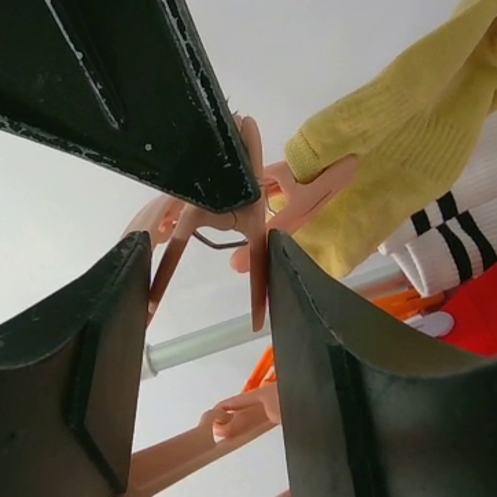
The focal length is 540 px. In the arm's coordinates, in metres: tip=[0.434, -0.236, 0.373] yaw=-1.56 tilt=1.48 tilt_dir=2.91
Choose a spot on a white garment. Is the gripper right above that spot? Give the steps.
White garment: at (461, 247)
Where the gripper would land: (251, 232)
Gap right in the image: about 0.163 m
Gap up in the image: about -0.125 m
Image right, in the arm's axes = (cos(yaw), sin(yaw)) = (cos(-1.56), sin(-1.56)) = (0.011, -1.000)
Image up, in the arm's axes = (-sin(yaw), cos(yaw)) = (1.000, 0.011)
Move = gap right * image right + gap up * image up = 0.163 * (0.011, -1.000) + (-0.125) * (1.000, 0.011) = (-0.123, -0.164) m
New position = tip + move = (0.434, -0.236) + (-0.123, -0.164) = (0.311, -0.400) m
Distance to move = sqrt((-0.123)^2 + (-0.164)^2) = 0.205 m
Lined up (within 0.02 m)? 0.205 >= 0.02, so no
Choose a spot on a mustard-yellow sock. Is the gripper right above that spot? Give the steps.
Mustard-yellow sock: at (422, 128)
Where the gripper would land: (251, 232)
Gap right in the image: about 0.033 m
Gap up in the image: about -0.069 m (as if seen from straight overhead; perspective puts the point's pixel above the landing spot)
Image right, in the arm's axes = (cos(yaw), sin(yaw)) = (cos(-1.56), sin(-1.56)) = (0.011, -1.000)
Image up, in the arm's axes = (-sin(yaw), cos(yaw)) = (1.000, 0.011)
Move = gap right * image right + gap up * image up = 0.033 * (0.011, -1.000) + (-0.069) * (1.000, 0.011) = (-0.069, -0.034) m
New position = tip + move = (0.434, -0.236) + (-0.069, -0.034) = (0.365, -0.270) m
Distance to move = sqrt((-0.069)^2 + (-0.034)^2) = 0.077 m
Lined up (within 0.02 m)? 0.077 >= 0.02, so no
